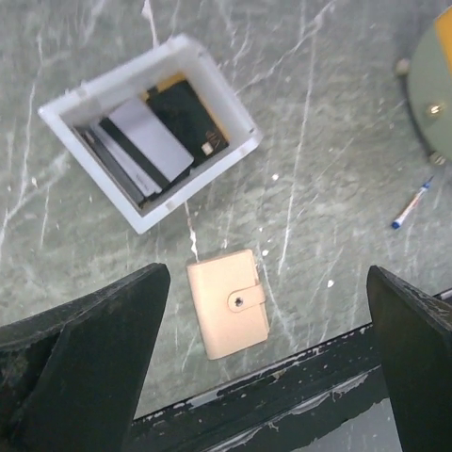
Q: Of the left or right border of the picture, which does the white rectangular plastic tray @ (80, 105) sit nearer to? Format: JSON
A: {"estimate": "left"}
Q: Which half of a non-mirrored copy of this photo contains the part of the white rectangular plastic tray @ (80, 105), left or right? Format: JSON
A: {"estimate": "left"}
